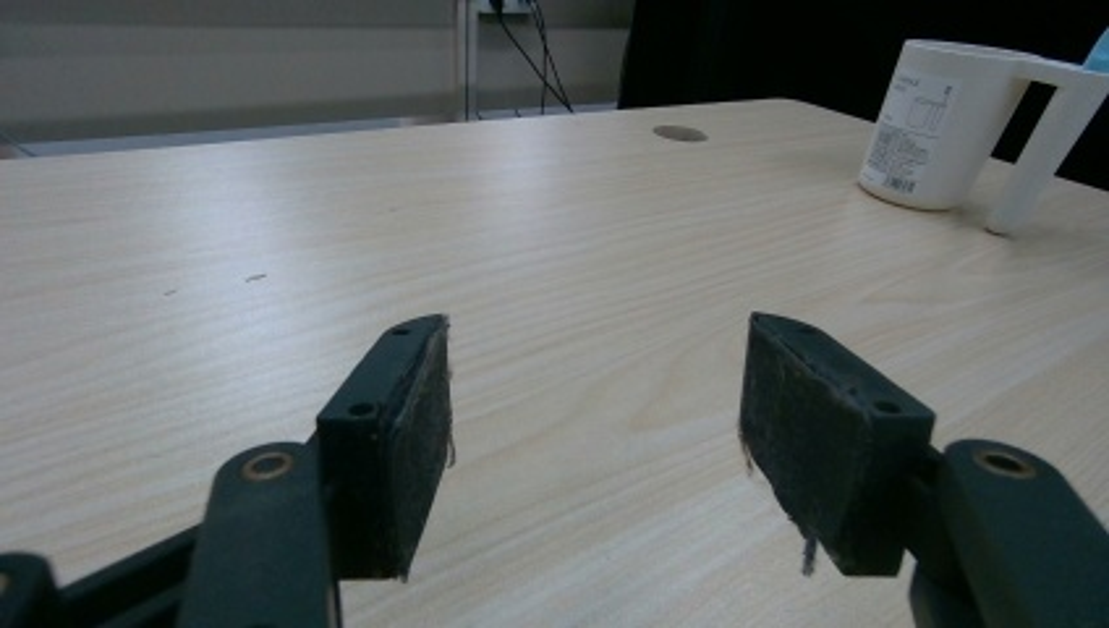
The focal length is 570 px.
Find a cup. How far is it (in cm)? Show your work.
Pixel: (932, 124)
Endpoints: (959, 205), (1011, 51)
Size in pixels = sqrt((1011 - 959)^2 + (205 - 51)^2) = 163 px
Actual size ≈ 9.9 cm
Depth = focal length * actual size / size in pixels = 570 * 9.9 / 163 = 34.6 cm
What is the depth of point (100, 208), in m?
0.285
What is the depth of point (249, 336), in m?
0.213
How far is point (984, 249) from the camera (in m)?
0.348
